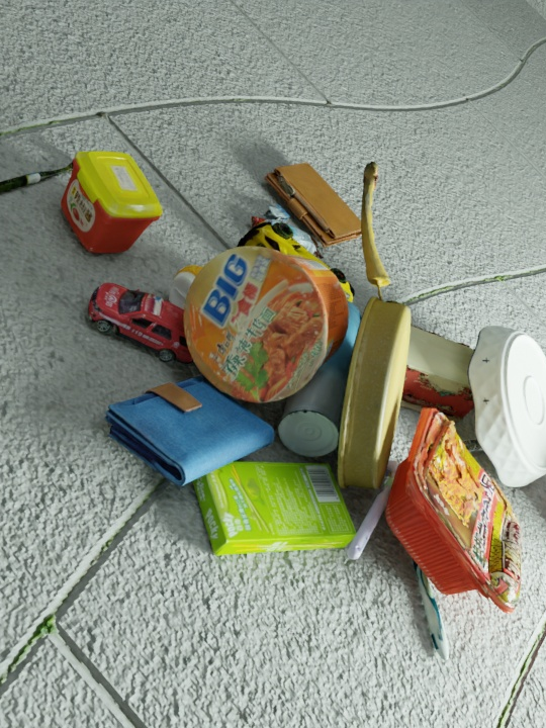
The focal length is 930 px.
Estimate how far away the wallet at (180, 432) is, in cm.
86.0
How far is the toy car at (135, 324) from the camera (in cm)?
93.0
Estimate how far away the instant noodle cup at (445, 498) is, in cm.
95.6
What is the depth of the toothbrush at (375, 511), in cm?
94.4
